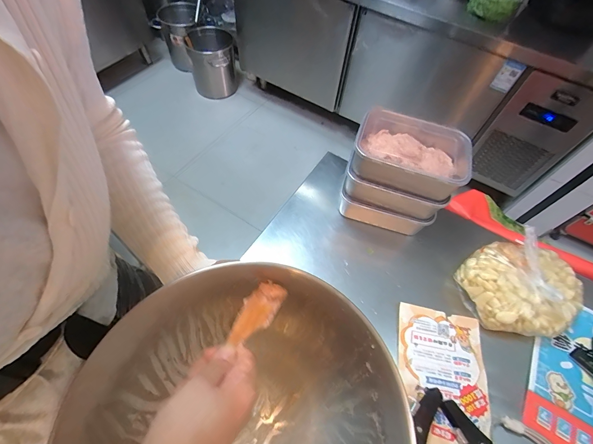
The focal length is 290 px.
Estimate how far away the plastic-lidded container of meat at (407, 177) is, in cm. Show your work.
Edge pixels: (354, 141), (471, 174)
Actual span ≈ 20.1 cm
Apparent span = √((471 − 354)² + (174 − 141)²) = 122 px
Depth = focal length × actual span ÷ apparent span = 290 × 20.1 ÷ 122 = 47.8 cm
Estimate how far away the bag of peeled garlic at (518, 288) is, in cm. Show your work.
Edge pixels: (494, 241), (551, 337)
Actual span ≈ 19.3 cm
Apparent span = √((551 − 494)² + (337 − 241)²) = 112 px
Depth = focal length × actual span ÷ apparent span = 290 × 19.3 ÷ 112 = 50.0 cm
